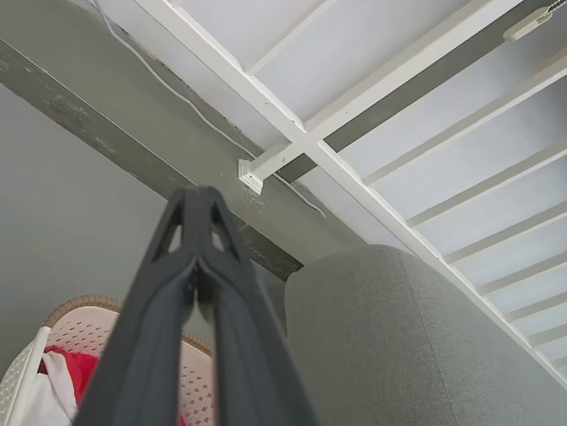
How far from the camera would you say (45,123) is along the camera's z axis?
64.4 cm

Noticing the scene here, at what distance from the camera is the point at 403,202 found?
1.243 meters

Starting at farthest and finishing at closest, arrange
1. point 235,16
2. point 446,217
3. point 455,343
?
point 446,217
point 235,16
point 455,343

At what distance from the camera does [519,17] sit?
0.890m

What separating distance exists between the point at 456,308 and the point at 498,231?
0.560m

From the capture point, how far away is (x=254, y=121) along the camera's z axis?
1.118 meters

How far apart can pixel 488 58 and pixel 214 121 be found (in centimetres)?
63.9

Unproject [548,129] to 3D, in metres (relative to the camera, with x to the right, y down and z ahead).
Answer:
(0.616, -0.202, 1.119)

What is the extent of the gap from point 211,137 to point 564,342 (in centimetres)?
126.5

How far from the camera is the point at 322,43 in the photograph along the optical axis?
1026 millimetres

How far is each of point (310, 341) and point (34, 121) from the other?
586 millimetres

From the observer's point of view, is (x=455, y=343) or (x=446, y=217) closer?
(x=455, y=343)

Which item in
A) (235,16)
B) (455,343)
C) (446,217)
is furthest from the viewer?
(446,217)

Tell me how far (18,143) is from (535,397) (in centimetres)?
87.9

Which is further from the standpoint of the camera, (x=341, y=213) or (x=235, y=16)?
(x=341, y=213)

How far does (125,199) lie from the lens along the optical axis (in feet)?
2.360

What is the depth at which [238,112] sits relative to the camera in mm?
1092

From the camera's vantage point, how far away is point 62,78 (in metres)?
0.626

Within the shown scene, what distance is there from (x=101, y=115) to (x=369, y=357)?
22.32 inches

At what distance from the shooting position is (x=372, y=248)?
772mm

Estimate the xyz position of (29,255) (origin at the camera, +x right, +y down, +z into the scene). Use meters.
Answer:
(-0.347, 0.062, 0.515)

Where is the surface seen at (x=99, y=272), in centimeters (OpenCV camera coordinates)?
(-28.0, 9.4, 60.4)
